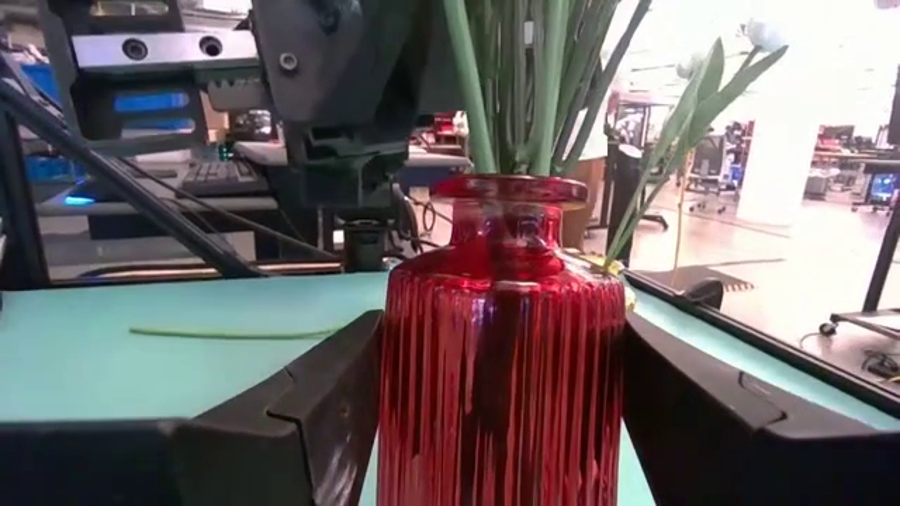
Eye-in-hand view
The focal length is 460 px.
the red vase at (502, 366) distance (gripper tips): 27 mm
